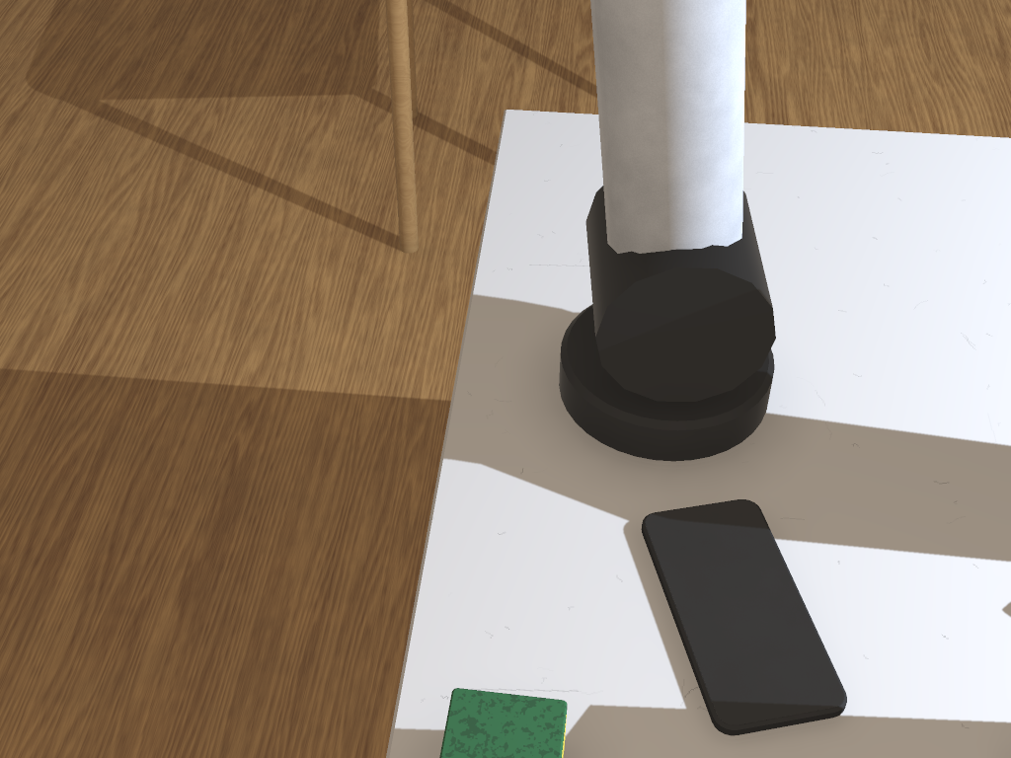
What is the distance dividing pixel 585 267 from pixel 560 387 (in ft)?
0.456

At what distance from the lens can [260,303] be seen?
193.7 centimetres

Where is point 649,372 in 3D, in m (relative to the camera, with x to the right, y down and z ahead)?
(0.086, -0.004, 0.798)

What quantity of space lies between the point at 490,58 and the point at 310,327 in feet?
2.621

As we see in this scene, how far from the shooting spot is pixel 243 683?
4.793 ft

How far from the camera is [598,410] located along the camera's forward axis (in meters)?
0.828

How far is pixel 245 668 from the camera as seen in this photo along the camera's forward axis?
58.07 inches

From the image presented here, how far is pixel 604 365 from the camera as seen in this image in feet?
2.606

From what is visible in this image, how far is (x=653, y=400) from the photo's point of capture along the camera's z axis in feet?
2.717

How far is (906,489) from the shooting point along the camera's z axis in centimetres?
82.2

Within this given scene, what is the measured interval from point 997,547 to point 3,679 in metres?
1.100

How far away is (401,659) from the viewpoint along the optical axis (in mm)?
1485

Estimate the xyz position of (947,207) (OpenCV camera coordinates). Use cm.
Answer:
(34.3, -13.3, 104.0)

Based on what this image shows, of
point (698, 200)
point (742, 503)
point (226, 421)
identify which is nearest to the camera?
point (698, 200)

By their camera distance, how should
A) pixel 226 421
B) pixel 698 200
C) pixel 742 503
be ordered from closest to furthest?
pixel 698 200
pixel 742 503
pixel 226 421

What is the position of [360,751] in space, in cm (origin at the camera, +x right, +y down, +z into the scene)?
(-15.1, 39.0, 140.0)

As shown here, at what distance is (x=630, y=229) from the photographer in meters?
0.762

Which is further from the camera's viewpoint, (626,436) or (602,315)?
(626,436)

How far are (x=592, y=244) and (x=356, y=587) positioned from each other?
0.830 metres

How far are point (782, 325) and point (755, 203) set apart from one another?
0.145 m

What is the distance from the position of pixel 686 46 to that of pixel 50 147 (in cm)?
179.0

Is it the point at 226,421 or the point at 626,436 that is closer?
the point at 626,436
